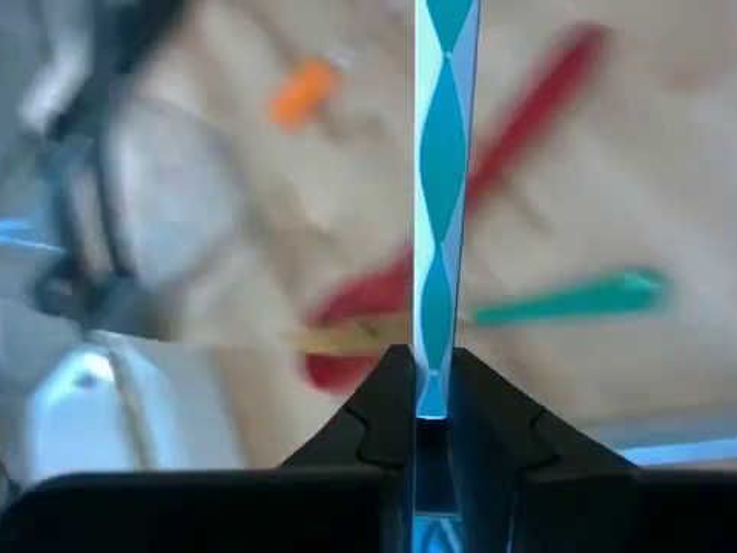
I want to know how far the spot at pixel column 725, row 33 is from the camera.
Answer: About 23.8 cm
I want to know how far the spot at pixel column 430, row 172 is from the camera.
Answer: About 9.2 cm
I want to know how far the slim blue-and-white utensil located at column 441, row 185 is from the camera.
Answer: About 9.3 cm
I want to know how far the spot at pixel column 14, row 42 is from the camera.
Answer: About 312.6 cm
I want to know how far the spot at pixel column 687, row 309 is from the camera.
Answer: About 22.9 cm
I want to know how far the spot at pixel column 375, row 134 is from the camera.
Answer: About 35.3 cm
